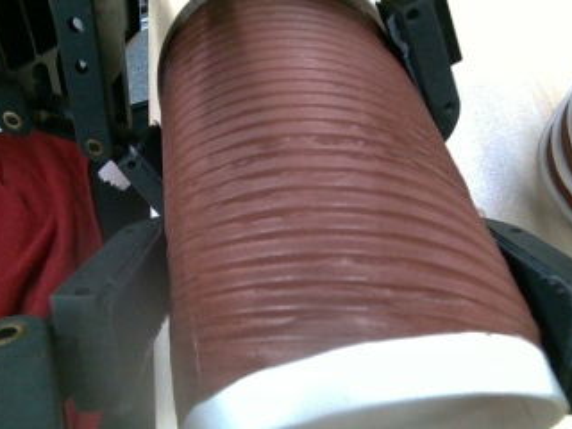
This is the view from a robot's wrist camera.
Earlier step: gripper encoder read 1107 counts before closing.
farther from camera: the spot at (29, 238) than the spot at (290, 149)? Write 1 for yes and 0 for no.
1
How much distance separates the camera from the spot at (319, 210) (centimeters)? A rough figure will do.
6 cm
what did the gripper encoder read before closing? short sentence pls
It read 1107 counts.
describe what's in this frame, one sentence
A brown ribbed cup with a white rim sits between black gripper parts over a light tabletop, with red fabric at the left and part of another round item at the right edge.
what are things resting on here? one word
Table
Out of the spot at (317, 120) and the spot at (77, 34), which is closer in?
The spot at (317, 120)
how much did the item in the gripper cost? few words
Can't tell from the photo.
